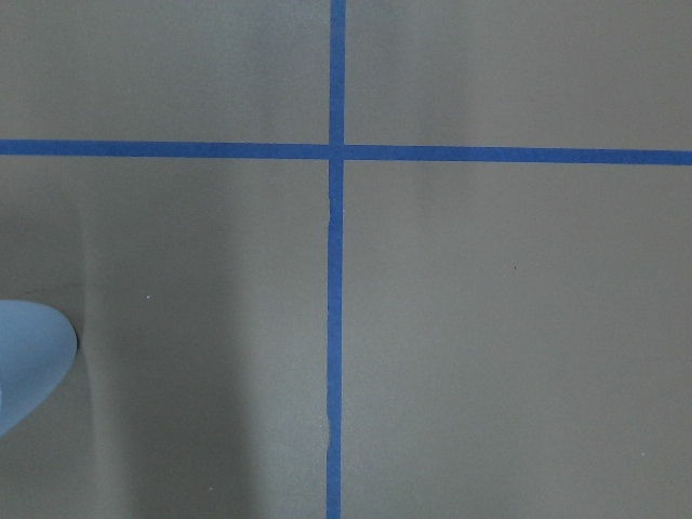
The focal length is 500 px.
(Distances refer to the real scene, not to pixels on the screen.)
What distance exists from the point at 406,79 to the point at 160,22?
0.165 meters

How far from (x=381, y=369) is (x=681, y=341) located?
0.220m

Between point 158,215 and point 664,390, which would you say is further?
point 664,390

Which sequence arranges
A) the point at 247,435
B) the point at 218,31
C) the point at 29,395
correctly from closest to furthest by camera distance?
the point at 29,395
the point at 218,31
the point at 247,435

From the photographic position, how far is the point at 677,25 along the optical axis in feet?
1.129

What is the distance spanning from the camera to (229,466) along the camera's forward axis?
35.0 cm

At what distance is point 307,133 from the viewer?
1.098 ft

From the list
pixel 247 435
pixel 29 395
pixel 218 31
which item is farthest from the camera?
pixel 247 435

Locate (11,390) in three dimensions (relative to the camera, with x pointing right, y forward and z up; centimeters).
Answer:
(-17.2, 25.5, -6.8)

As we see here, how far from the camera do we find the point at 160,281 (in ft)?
1.105

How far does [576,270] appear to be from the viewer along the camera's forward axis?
0.353 m

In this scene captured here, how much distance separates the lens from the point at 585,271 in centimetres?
35.3

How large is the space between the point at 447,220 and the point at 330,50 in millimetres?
138

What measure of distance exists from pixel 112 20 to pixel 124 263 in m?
0.158

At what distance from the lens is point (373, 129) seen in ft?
1.106

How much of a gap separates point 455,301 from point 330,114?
0.155 m

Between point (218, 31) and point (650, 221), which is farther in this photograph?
point (650, 221)

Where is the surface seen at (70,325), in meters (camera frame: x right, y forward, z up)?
(-0.184, 0.333, -0.046)

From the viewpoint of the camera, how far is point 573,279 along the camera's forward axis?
353 mm

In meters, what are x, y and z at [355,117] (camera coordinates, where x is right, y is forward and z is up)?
(0.006, 0.336, 0.095)

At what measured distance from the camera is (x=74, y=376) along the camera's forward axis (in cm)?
33.8

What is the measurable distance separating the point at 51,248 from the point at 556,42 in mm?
367

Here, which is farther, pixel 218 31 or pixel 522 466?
pixel 522 466
